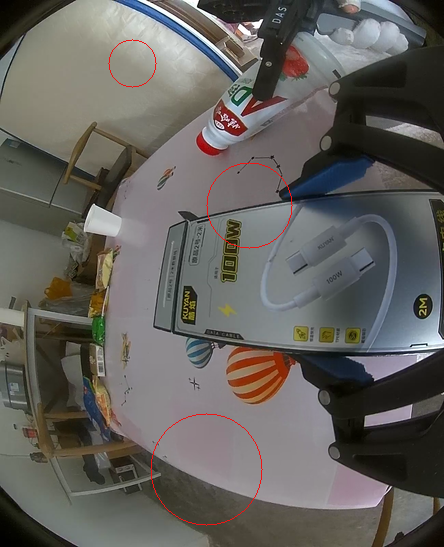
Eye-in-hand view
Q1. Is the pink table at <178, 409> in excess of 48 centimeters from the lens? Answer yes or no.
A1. no

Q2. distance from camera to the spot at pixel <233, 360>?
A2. Somewhere near 18.6 centimeters.

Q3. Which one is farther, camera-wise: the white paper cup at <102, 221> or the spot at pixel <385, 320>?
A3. The white paper cup at <102, 221> is farther.

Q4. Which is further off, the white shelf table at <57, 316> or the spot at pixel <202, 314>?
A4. The white shelf table at <57, 316> is further away.

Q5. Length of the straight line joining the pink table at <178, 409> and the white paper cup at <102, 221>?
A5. It's about 42.3 centimeters.

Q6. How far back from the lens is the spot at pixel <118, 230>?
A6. 45.4 centimeters.

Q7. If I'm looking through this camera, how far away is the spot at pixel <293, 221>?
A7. About 10.2 centimeters from the camera.

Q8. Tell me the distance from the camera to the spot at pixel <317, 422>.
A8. The depth is 12.4 centimeters.

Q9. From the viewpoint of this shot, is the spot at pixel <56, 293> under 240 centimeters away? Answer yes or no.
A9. yes

